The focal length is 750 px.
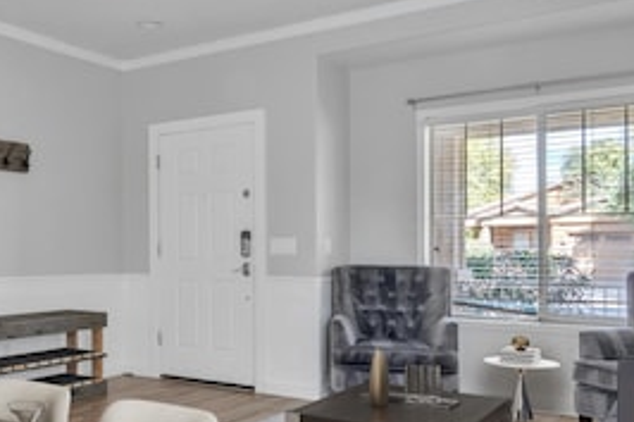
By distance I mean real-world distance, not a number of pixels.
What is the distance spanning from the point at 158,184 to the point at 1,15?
1901mm

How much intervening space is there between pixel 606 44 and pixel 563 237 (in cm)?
129

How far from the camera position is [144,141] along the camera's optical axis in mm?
6269

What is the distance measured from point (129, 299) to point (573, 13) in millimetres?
3837

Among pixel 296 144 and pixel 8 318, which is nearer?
pixel 8 318

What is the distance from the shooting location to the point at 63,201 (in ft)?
18.7

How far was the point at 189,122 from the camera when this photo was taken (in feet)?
20.0

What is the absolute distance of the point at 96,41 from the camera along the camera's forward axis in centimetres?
578

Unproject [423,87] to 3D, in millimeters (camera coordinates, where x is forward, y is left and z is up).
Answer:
(6031, -736, 927)

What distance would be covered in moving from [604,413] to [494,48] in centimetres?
264

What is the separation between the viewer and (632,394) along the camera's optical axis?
2.39 m

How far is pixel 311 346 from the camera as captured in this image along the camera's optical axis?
5594 mm

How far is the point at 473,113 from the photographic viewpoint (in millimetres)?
5895

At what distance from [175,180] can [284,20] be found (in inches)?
61.0

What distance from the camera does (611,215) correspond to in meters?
5.52

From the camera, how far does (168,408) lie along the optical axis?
1.88 m

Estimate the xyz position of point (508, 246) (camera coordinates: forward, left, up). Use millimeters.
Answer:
(5778, -1293, -264)

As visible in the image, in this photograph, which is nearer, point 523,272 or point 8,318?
point 8,318

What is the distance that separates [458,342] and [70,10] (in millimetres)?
3546

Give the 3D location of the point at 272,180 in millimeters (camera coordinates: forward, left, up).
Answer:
(5800, 366, 235)
